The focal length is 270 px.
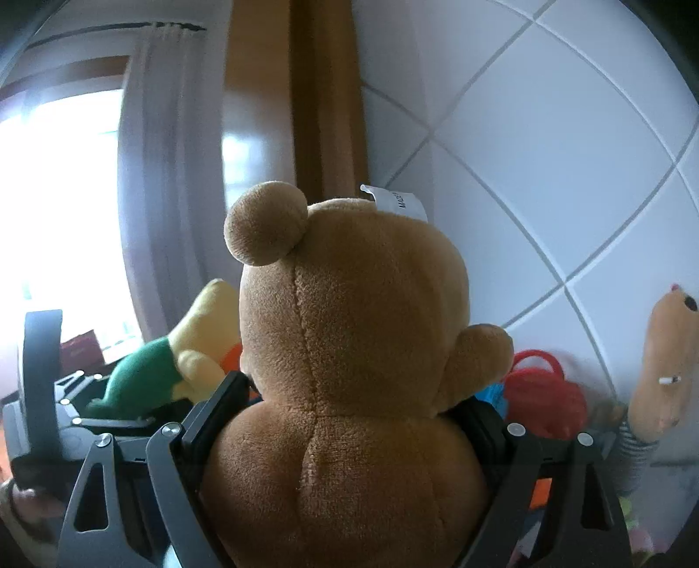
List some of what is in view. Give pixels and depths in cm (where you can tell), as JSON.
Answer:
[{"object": "bright window", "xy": [57, 218]}, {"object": "striped shirt", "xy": [632, 456]}, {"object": "red handled bag", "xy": [542, 393], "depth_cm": 39.4}, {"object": "duck", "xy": [143, 375], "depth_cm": 16.5}, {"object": "white tiled wall", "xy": [568, 153]}, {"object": "brown teddy bear", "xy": [349, 306], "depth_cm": 7.2}]

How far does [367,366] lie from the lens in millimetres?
71

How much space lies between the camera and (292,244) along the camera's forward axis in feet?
0.252

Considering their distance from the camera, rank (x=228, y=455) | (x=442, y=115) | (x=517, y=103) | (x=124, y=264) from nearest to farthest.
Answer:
(x=228, y=455) → (x=517, y=103) → (x=442, y=115) → (x=124, y=264)

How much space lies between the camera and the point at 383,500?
1.99 inches

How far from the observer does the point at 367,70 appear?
0.475 meters

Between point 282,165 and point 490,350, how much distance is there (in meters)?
0.578

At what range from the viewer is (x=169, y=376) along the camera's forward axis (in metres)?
0.172

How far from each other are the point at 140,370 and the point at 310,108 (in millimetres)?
588

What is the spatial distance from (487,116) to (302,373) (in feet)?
1.869

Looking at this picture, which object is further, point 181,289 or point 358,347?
point 181,289

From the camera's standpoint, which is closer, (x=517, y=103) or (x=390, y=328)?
(x=390, y=328)

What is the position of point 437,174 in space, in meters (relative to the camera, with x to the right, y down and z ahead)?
(0.191, -0.257, 0.491)

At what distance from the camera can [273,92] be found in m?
0.476

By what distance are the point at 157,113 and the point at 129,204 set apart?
0.454 m

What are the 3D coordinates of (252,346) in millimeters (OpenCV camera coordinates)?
(-30, 15, 84)

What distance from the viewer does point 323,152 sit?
0.516 meters

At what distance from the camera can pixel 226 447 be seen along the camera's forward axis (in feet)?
0.216
